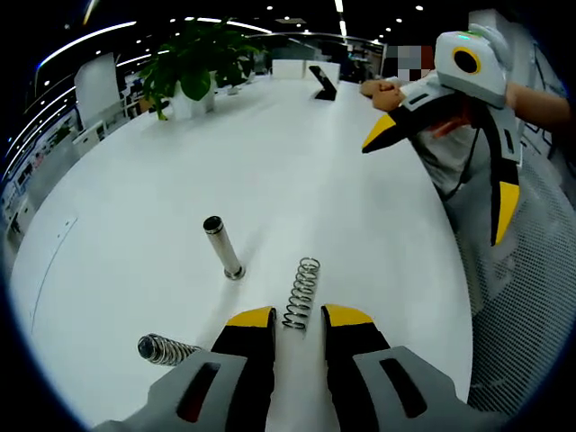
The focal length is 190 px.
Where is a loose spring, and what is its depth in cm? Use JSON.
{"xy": [302, 290], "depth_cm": 13.8}
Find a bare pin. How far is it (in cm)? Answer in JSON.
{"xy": [220, 247], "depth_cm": 11.2}
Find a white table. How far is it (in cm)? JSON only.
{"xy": [360, 179], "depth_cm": 23.9}
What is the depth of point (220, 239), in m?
0.107
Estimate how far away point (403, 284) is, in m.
0.139
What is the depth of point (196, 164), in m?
0.256
